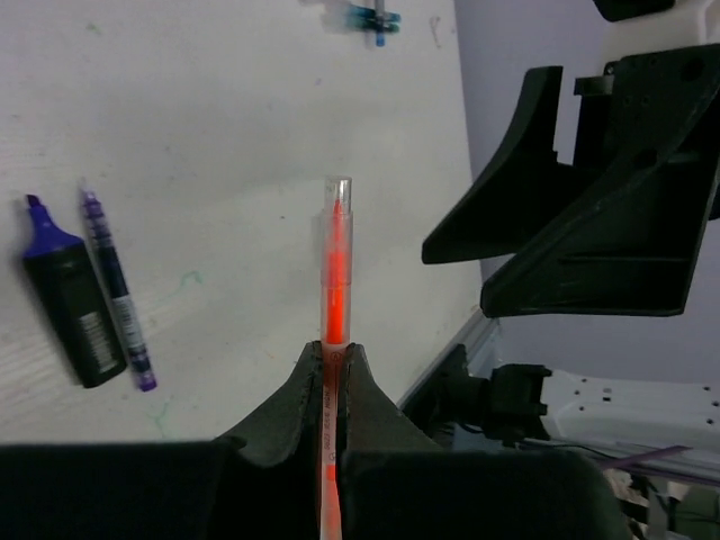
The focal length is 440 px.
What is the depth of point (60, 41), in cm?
22.0
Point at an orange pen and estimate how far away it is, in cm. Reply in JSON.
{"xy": [335, 276], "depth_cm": 13.8}
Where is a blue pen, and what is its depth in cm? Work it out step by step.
Pixel: (110, 270)
Edge pixels: (85, 186), (149, 390)
Apparent size = sqrt((149 - 85)^2 + (390 - 186)^2) = 214 px
Physical size ≈ 11.9 cm
Depth = focal length * physical size / apparent size = 440 * 11.9 / 214 = 24.5 cm
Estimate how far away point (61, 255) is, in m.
0.208
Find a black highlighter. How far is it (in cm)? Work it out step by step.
Pixel: (56, 261)
Edge pixels: (27, 198), (112, 375)
Apparent size = sqrt((112 - 27)^2 + (375 - 198)^2) = 196 px
Physical size ≈ 9.7 cm
Depth = focal length * physical size / apparent size = 440 * 9.7 / 196 = 21.8 cm
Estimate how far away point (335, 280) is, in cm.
13.8
